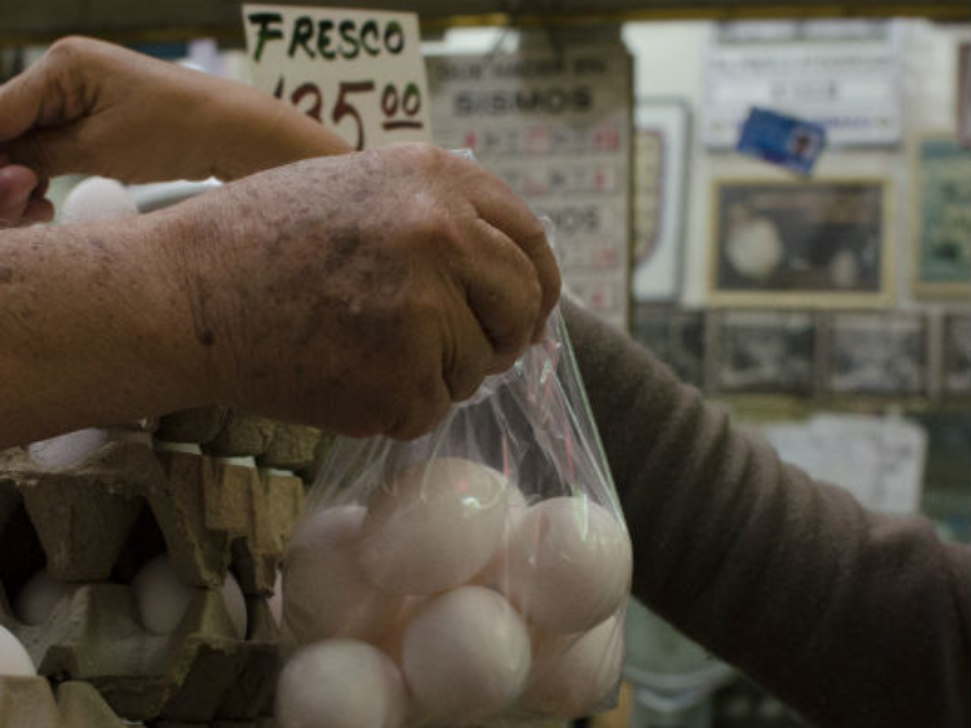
(1) Looking at this photo, what's the depth of the white egg at (435, 526)?
Solution: About 0.788 m
(2) Depth order question: does pixel (674, 590) come after the plastic bag at (455, 572) going away from the camera? (Y/N)
Solution: Y
(3) From where this photo was taken, how far away is pixel (117, 575)?
Solution: About 0.851 m
(4) More than 0.3 m between the camera and pixel (354, 566)? (Y/N)
Solution: Y
